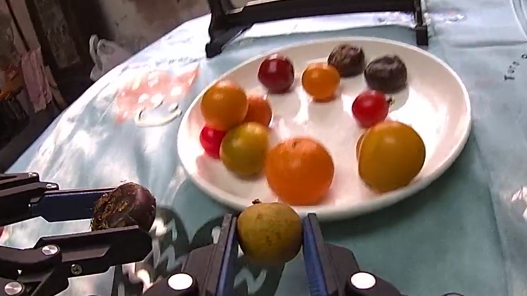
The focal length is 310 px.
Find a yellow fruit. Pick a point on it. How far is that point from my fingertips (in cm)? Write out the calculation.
Where the fingertips would meet: at (275, 230), depth: about 12.9 cm
Yellow fruit: at (270, 232), depth: about 11.0 cm
Ahead = object depth - fingertip depth = 11.0 - 12.9 = -1.9 cm
Right of the fingertips: about -0.2 cm
Down from the fingertips: about -0.5 cm
Straight-line distance = sqrt(ahead^2 + right^2 + down^2) = sqrt((-1.9)^2 + (-0.2)^2 + (-0.5)^2) = 2.0 cm
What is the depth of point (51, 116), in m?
1.644
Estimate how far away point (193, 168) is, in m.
0.224
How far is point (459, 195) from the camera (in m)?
0.176
